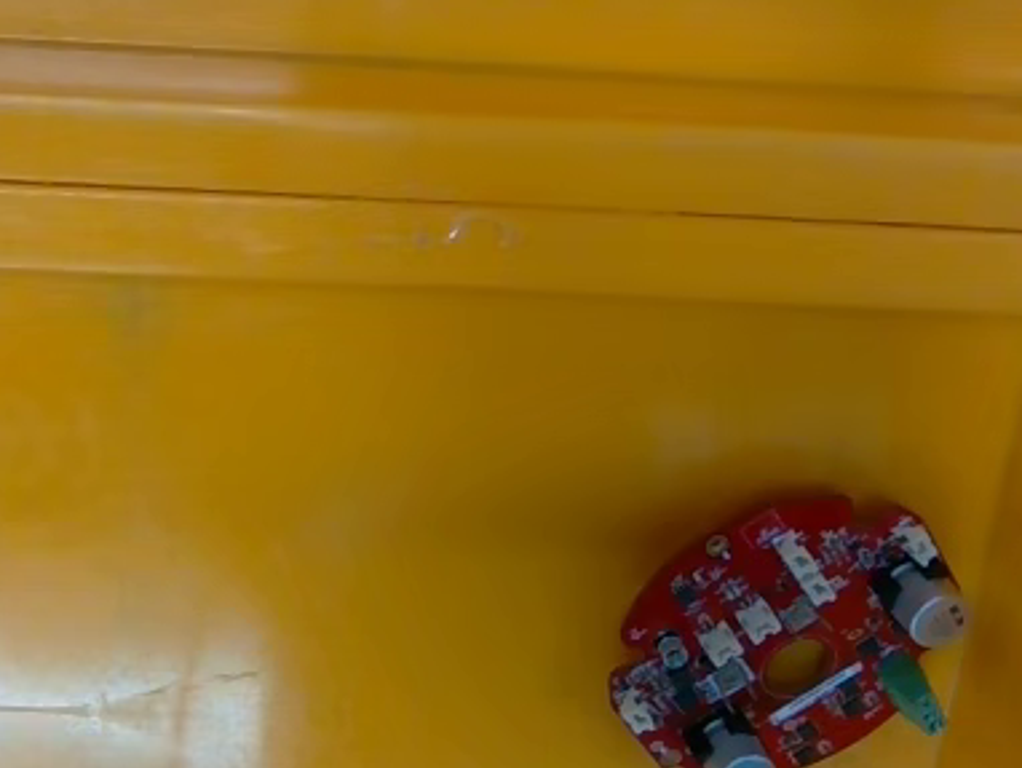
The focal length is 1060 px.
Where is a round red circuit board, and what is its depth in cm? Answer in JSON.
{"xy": [795, 627], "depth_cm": 26.6}
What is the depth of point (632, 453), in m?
0.264
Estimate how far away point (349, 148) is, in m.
0.177
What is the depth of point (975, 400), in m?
0.262
